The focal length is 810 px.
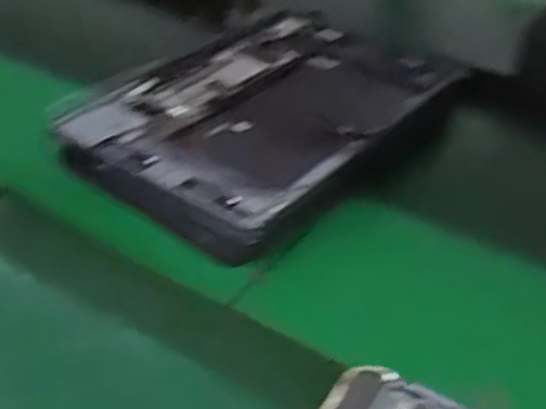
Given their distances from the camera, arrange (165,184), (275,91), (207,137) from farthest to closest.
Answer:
(275,91)
(207,137)
(165,184)

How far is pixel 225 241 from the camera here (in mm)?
444

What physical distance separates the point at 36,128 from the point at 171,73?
0.109 meters

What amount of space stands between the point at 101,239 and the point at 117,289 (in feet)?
0.132

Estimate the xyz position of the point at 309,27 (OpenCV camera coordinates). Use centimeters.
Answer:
(2.9, -14.4, 66.0)

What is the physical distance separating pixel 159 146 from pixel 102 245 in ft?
0.284

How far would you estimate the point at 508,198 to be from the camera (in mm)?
630

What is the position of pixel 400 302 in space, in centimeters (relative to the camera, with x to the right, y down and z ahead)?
(7.0, 5.4, 44.6)

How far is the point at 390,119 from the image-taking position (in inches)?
21.21

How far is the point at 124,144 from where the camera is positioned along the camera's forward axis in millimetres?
499

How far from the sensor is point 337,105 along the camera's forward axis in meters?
0.550

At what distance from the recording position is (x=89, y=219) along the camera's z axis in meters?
0.458

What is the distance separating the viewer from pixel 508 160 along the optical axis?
634 millimetres

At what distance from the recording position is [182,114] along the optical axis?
53.2cm

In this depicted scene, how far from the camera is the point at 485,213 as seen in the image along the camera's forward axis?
62.9 cm

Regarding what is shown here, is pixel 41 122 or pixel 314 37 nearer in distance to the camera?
pixel 41 122

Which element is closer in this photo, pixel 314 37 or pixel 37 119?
pixel 37 119

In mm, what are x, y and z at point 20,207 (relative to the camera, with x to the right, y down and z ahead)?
(-146, 2, 463)

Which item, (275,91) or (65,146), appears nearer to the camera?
(65,146)

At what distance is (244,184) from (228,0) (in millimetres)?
294

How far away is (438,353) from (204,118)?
0.702 ft

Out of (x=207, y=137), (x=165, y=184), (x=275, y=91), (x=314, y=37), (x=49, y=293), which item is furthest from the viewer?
(x=314, y=37)
